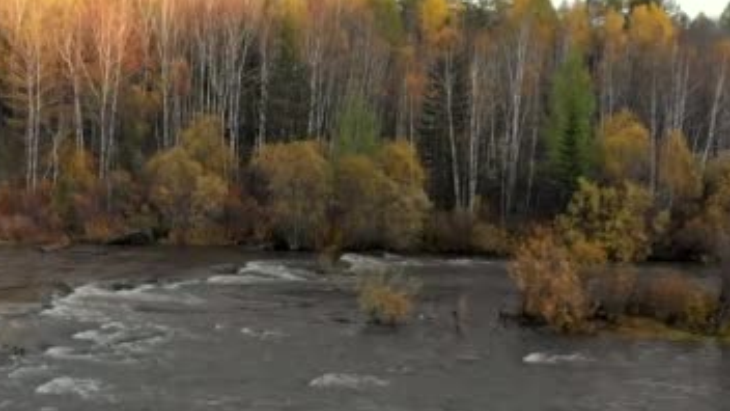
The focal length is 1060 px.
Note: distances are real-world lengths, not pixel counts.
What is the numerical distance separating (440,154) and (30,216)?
95.7 ft

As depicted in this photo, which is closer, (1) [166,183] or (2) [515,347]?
(2) [515,347]

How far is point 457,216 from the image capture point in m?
64.5

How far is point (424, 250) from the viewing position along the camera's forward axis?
62.9 m

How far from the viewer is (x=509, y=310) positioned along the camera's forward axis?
38.5 meters

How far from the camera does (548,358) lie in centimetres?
3099

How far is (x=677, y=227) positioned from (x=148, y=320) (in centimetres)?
3857

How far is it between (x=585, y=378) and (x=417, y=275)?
72.6ft

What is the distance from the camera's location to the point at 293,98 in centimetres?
7552

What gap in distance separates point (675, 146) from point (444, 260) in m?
19.3

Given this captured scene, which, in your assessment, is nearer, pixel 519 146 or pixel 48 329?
pixel 48 329

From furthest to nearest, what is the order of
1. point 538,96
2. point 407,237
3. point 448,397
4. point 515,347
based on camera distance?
point 538,96 → point 407,237 → point 515,347 → point 448,397

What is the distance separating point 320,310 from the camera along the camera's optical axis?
128 ft

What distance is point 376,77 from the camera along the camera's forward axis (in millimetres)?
79820

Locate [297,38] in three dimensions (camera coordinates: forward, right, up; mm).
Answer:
(79319, -5043, 12502)

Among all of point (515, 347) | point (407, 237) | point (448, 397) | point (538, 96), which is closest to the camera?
point (448, 397)

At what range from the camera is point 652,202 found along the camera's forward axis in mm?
64024

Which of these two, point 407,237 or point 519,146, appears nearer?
point 407,237

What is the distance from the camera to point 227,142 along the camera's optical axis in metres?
76.8

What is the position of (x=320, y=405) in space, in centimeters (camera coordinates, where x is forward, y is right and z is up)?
(2505, -105, -469)

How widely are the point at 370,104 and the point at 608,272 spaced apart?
146ft

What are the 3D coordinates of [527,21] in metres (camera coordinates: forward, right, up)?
(78.81, 11.84, 13.42)

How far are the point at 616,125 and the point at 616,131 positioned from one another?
79 cm
